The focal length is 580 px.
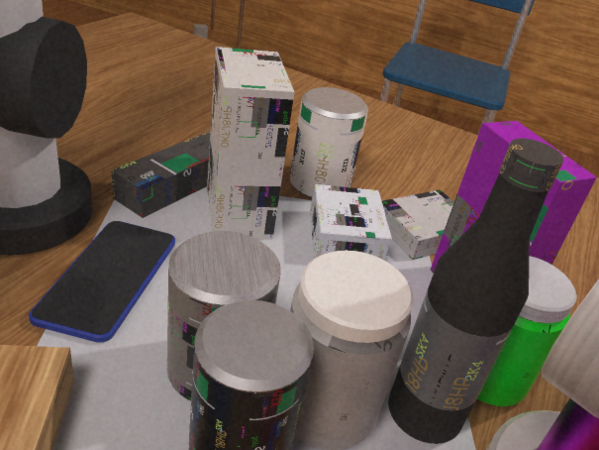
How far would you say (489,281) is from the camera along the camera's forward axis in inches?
13.30

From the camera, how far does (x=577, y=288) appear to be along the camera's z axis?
0.598 meters

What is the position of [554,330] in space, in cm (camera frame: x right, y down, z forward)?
(18.3, 7.5, 40.5)

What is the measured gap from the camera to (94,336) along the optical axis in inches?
17.84

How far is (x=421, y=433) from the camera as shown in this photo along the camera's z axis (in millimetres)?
419

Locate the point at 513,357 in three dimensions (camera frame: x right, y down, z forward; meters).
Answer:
(0.158, 0.098, 0.419)

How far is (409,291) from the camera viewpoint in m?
0.365

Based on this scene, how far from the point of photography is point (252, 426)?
1.033ft

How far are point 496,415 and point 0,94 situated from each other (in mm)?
453

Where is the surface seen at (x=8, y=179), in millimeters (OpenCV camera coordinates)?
(-247, -39, 503)

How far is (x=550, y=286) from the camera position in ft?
1.355

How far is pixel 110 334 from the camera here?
45.7cm

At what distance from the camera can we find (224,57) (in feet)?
1.746

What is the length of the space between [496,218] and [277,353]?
14.6 centimetres

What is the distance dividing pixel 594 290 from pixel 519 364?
0.512ft

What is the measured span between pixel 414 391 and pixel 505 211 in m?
0.154
